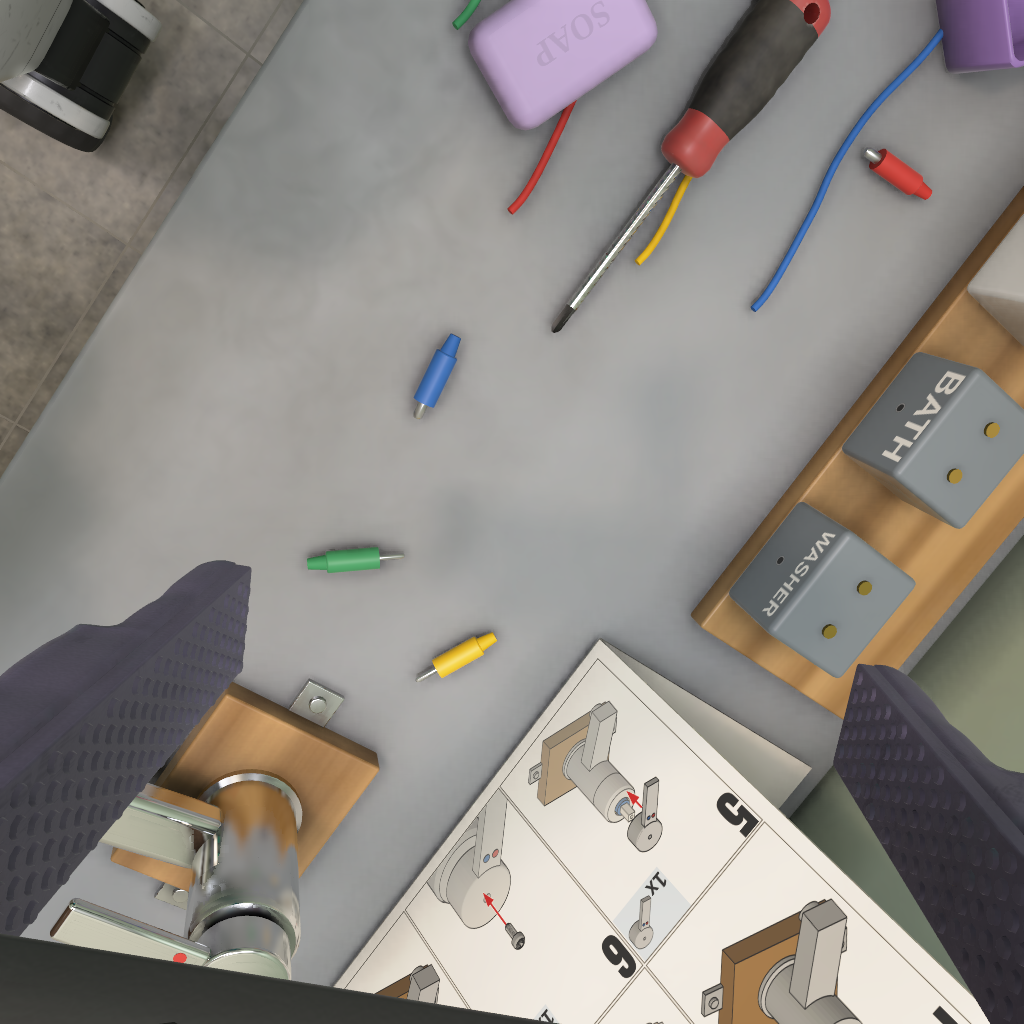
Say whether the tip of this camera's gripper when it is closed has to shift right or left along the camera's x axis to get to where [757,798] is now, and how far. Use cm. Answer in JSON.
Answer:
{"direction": "right", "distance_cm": 11.9}

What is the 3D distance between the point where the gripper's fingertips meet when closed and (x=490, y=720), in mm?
384

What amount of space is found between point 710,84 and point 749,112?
0.023 metres

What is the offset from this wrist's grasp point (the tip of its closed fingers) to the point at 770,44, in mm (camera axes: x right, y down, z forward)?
(115, -254, 249)

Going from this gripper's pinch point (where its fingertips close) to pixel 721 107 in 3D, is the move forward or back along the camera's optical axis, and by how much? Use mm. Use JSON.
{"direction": "forward", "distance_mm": 257}

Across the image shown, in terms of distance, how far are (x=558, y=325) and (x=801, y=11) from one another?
0.605 ft

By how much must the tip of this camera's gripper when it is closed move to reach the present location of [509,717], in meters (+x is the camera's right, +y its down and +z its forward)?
(-0.009, 0.091, 0.374)

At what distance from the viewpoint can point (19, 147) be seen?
1.158 metres

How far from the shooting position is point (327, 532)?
515 millimetres

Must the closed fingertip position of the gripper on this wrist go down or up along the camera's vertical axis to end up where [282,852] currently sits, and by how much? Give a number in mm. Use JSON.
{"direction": "down", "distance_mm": 139}

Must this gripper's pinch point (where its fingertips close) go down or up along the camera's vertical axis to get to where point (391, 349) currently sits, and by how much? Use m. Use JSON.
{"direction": "up", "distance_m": 0.116}

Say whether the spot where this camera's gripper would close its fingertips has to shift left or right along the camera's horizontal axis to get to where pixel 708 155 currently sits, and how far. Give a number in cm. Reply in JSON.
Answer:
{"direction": "right", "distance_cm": 9.0}

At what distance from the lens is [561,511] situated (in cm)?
54.3

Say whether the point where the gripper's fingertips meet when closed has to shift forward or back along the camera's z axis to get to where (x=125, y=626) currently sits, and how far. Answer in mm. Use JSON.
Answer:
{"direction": "back", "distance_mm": 46}

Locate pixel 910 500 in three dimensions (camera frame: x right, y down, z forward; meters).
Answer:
(0.225, -0.006, 0.541)

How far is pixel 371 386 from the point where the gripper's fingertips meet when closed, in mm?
316

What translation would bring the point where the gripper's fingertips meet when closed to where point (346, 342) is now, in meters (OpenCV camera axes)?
(-0.091, -0.119, 0.279)

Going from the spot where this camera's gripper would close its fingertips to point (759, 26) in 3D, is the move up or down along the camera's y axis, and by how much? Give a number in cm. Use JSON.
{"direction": "up", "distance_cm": 26.3}

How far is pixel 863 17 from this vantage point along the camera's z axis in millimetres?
491
